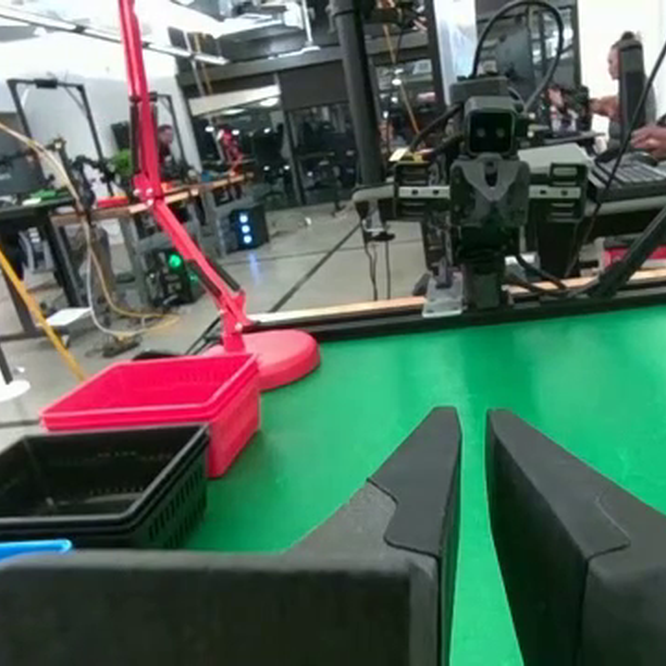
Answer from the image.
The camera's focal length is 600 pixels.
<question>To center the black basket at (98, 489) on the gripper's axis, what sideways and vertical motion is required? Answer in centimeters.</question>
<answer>left: 25.4, then down: 21.0</answer>
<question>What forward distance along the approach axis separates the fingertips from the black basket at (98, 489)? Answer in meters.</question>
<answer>0.296</answer>
